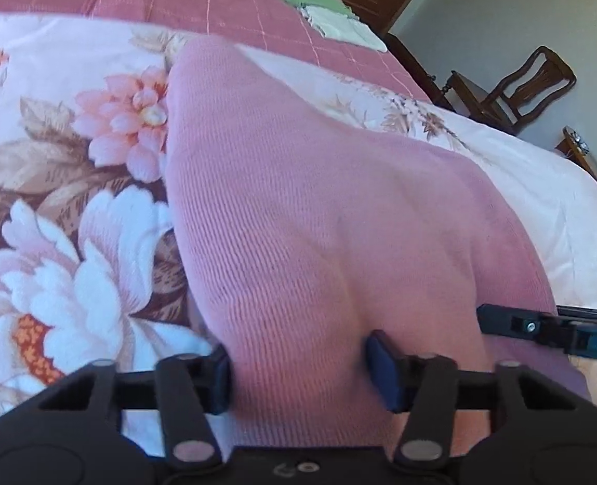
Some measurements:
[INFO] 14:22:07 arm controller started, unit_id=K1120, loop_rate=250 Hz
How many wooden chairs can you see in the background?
There is one wooden chair in view.

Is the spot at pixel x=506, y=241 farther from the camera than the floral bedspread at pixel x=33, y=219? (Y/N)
Y

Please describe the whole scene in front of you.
A pink, ribbed piece of fabric lies across a white covering printed with large flowers, with black gripper parts at the bottom and another dark gripper at the right. Behind it are a reddish cover with pale lines, some folded cloths and a wooden chair against a plain wall.

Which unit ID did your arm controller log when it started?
K1120

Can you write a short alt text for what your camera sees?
A robot gripper reaches over a pink ribbed cloth lying on a floral bedspread.

